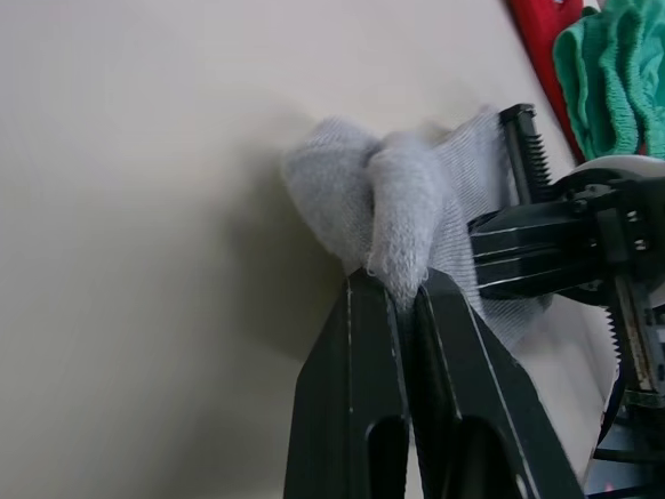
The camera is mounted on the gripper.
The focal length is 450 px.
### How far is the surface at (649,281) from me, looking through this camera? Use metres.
0.161 metres

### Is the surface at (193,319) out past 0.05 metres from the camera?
yes

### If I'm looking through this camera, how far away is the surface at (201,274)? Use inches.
3.9 inches

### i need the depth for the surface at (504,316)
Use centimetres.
14.3 centimetres

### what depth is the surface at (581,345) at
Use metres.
0.244 metres

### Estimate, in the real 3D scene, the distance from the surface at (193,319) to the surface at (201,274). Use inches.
0.4 inches

